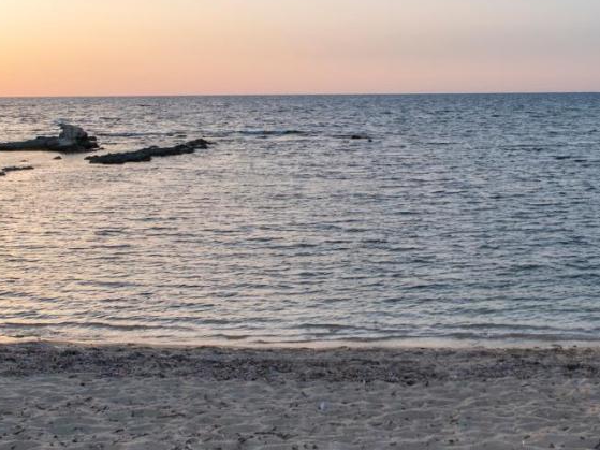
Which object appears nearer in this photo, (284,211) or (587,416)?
(587,416)

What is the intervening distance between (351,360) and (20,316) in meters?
10.0

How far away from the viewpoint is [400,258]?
2528 cm

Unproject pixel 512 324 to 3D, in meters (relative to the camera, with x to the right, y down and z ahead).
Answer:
(5.20, 2.47, 17.60)

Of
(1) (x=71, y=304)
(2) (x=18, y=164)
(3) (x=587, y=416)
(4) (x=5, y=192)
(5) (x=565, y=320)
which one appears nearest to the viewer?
(3) (x=587, y=416)

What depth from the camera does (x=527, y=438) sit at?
10200 mm

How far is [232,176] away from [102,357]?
3857 cm

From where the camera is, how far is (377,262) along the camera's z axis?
24.9 metres

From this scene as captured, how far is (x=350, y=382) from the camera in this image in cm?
1352

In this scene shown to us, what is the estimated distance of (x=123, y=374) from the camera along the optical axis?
15.0 metres

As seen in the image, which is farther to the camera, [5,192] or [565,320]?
[5,192]

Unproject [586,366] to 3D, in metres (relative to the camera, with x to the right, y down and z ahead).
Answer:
(5.46, 2.74, 13.54)

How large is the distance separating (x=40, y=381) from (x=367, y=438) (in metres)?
6.76

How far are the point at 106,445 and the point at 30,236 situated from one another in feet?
75.3

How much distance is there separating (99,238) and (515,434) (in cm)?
2382

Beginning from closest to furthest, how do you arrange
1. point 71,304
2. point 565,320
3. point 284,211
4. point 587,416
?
1. point 587,416
2. point 565,320
3. point 71,304
4. point 284,211

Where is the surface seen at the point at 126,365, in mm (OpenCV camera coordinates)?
(-3227, 2676, 15622)

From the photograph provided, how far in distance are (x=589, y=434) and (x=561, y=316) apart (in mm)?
8167

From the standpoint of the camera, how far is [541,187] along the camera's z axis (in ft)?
142

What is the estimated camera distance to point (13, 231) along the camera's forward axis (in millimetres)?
33962

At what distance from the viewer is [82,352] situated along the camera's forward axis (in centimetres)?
1682

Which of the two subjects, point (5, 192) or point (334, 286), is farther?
point (5, 192)

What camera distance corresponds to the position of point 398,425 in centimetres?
1115
